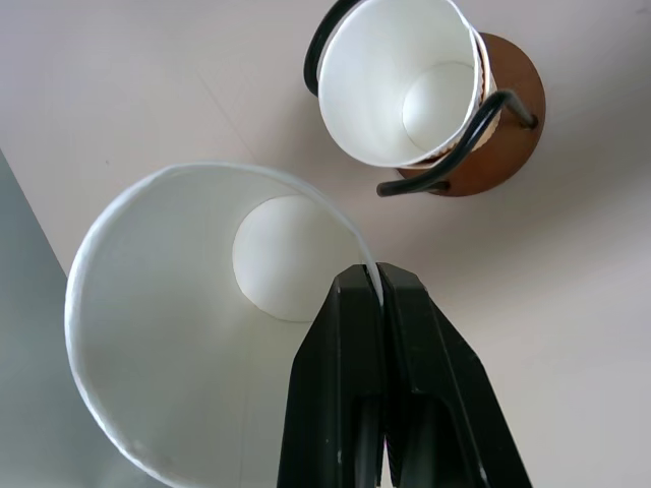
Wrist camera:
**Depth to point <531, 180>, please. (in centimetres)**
About 24.9 cm

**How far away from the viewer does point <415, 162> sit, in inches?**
About 7.7 in

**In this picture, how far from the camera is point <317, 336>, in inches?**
About 2.7 in

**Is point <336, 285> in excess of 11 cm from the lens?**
No

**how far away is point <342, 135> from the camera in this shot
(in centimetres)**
About 20.2 cm

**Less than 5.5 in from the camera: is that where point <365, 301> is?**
Yes

